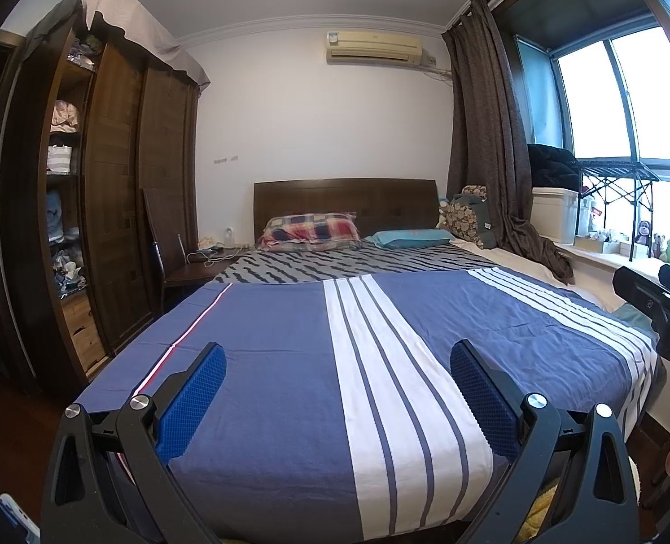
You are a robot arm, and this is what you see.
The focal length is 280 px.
Query: What is the distance between the camera and the surface at column 239, row 112? A rough figure will do.
Result: Somewhere near 6 feet.
Query: Is the camera closer to the surface at column 253, row 291 than to the surface at column 384, row 139?
Result: yep
Query: Which of the two, the surface at column 412, row 254 or the surface at column 405, row 131, is further from the camera?
Result: The surface at column 405, row 131, by depth.
Query: I want to know how far the surface at column 113, row 256 is from the camera. A rough figure will do.
Result: About 4 feet.
Query: How far are the surface at column 384, row 139 and the surface at column 113, row 256 from each other? A rough figure will do.
Result: They're about 7 feet apart.
